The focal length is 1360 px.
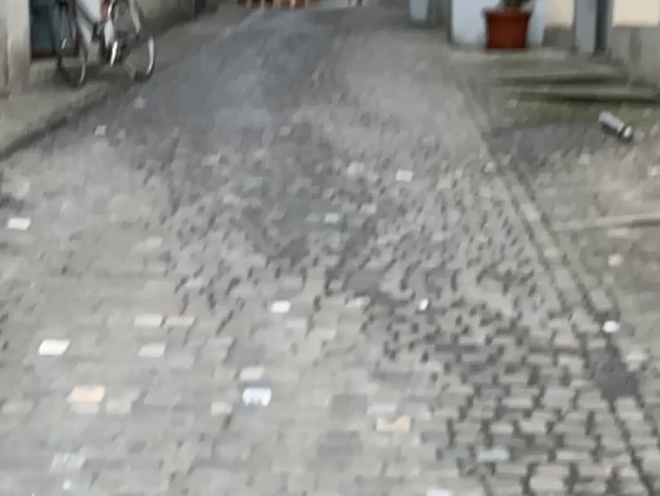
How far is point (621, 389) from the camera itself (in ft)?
13.4

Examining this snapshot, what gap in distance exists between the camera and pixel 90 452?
3.58 m

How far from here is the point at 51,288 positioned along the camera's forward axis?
5.10 meters

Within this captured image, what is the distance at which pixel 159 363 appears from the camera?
425 cm

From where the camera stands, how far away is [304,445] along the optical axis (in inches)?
143
